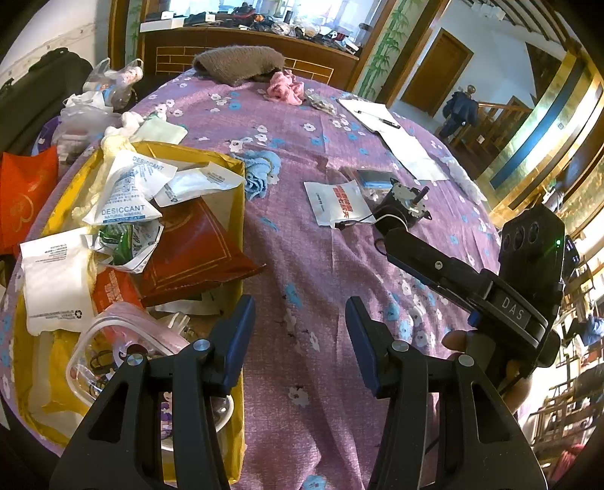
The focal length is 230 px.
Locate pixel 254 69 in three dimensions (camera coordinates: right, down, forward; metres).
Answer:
(-0.110, -0.433, 0.439)

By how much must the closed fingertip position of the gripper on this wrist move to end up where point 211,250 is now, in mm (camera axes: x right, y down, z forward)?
(-61, -32, 23)

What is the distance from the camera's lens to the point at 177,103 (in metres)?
0.323

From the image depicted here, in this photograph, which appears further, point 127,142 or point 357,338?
point 127,142

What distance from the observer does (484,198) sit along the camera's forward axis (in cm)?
46.7

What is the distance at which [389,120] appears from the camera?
0.576 meters

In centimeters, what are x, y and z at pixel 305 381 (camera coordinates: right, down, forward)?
(0.6, 11.5, 17.4)

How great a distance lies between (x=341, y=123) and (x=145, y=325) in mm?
508

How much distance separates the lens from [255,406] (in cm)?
15.3

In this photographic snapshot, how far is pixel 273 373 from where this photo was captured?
0.564 ft

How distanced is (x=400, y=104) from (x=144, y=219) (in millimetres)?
4525

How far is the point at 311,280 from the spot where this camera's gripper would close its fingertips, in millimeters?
95

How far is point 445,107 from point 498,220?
199.1cm

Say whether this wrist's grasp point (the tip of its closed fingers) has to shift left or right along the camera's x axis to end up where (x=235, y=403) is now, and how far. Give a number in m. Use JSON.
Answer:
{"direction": "left", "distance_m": 0.039}

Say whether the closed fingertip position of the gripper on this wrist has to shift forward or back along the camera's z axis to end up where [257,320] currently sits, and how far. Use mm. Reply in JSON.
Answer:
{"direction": "forward", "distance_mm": 63}

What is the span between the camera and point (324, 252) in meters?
0.251

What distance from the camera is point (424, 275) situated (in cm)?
12.8

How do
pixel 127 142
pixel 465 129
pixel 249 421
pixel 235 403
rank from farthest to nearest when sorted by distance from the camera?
pixel 465 129
pixel 127 142
pixel 249 421
pixel 235 403

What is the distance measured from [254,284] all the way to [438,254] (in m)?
0.154

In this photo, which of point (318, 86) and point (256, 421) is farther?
point (318, 86)

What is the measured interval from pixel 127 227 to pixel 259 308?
0.422 ft

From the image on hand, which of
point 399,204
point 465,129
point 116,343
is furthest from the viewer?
point 465,129

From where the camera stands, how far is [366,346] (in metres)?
0.080

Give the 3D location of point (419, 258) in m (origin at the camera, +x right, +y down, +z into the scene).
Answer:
(0.073, 0.007, 0.128)

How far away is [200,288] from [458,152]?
3411 millimetres

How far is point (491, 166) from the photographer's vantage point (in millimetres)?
1596

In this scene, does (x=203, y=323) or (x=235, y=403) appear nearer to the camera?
(x=235, y=403)
